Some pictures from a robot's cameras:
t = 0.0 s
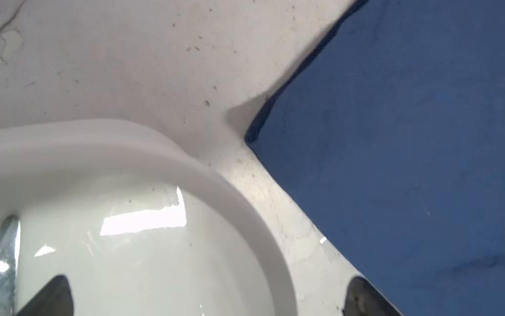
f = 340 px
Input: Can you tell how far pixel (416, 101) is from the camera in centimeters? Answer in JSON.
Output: {"estimate_cm": 16.1}
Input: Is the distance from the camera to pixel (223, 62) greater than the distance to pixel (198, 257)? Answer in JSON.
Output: {"estimate": false}
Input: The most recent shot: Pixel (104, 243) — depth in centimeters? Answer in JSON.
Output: {"estimate_cm": 13.8}
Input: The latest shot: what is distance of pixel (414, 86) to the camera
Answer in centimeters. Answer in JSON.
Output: {"estimate_cm": 15.8}
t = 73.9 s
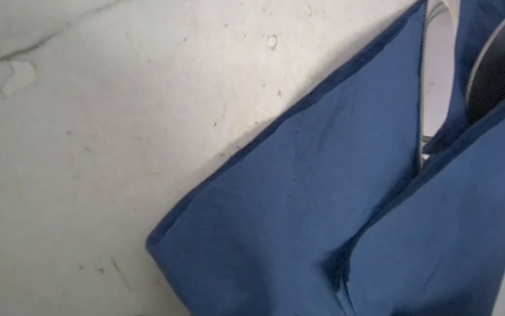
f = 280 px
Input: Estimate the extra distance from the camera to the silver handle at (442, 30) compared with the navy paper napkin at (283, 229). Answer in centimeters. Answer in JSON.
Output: {"estimate_cm": 2.4}
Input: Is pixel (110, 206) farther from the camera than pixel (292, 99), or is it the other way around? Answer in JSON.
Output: {"estimate": "pixel (292, 99)"}
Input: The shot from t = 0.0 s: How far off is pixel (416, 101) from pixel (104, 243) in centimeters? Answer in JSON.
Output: {"estimate_cm": 14.3}
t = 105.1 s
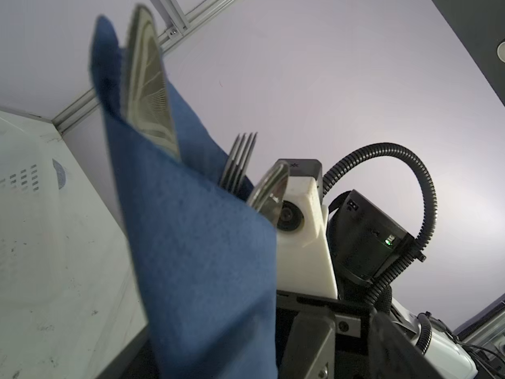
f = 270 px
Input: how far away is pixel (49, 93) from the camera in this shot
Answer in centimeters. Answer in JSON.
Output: {"estimate_cm": 63.4}
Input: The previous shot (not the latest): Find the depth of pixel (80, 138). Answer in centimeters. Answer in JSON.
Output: {"estimate_cm": 7.8}
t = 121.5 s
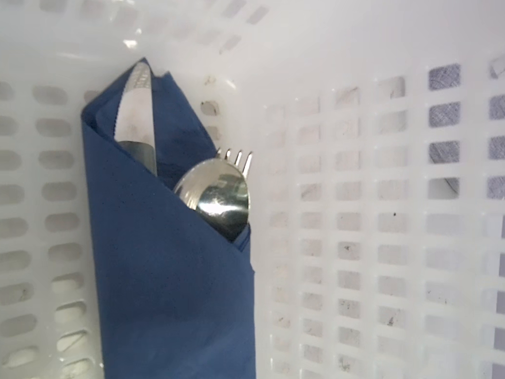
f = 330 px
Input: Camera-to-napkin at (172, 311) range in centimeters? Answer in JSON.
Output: {"estimate_cm": 10.7}
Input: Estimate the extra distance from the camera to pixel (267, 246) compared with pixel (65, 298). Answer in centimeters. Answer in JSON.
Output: {"estimate_cm": 6.1}
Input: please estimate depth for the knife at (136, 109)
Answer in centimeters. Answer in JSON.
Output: {"estimate_cm": 11.3}
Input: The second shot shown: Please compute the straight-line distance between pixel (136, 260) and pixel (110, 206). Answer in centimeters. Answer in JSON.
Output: {"estimate_cm": 1.8}
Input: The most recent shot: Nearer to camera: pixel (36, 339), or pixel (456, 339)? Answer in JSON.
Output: {"estimate": "pixel (36, 339)"}
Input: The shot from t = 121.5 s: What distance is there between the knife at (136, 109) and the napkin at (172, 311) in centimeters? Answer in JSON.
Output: {"estimate_cm": 6.7}
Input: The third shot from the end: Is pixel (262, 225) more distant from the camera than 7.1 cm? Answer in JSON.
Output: {"estimate": true}
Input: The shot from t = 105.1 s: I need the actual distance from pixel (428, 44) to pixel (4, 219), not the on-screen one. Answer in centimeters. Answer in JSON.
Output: {"estimate_cm": 90.7}
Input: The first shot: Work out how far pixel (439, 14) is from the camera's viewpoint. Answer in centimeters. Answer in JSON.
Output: {"estimate_cm": 15.0}
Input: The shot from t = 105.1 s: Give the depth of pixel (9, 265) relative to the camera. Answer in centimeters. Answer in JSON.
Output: {"estimate_cm": 40.5}
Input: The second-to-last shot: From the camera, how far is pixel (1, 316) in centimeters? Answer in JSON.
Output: {"estimate_cm": 36.2}
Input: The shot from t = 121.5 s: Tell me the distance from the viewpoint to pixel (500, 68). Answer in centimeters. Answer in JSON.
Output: {"estimate_cm": 10.2}
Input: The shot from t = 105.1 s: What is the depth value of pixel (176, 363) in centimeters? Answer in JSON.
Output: {"estimate_cm": 6.8}
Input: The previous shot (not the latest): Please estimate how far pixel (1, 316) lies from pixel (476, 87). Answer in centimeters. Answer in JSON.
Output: {"estimate_cm": 98.4}
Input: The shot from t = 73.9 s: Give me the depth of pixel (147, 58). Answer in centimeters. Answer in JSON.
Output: {"estimate_cm": 8.4}
